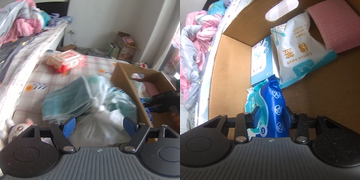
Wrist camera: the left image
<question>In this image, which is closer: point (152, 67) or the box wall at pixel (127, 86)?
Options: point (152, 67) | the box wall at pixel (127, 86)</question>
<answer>the box wall at pixel (127, 86)</answer>
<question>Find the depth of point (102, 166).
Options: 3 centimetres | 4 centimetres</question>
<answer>4 centimetres</answer>
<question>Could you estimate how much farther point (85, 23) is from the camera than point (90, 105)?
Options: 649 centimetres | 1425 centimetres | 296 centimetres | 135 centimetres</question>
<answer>135 centimetres</answer>
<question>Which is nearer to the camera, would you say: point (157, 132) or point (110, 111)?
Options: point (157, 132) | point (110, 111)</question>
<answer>point (157, 132)</answer>
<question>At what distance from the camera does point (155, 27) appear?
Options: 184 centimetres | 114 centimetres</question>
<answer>114 centimetres</answer>
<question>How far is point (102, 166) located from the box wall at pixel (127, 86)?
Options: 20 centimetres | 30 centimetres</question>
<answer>30 centimetres</answer>
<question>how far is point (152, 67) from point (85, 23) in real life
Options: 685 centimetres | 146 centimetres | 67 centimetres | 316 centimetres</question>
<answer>146 centimetres</answer>
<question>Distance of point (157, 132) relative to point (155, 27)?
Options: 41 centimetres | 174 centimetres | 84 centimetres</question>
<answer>174 centimetres</answer>
